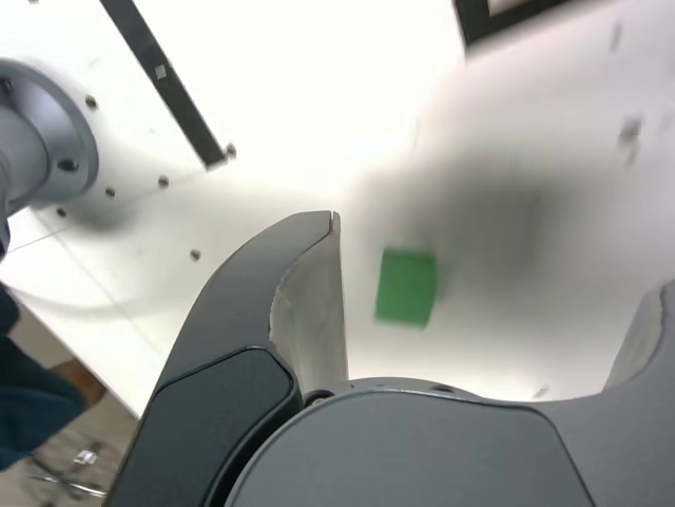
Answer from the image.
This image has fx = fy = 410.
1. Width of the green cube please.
~4.5 cm
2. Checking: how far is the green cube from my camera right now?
~32.7 cm
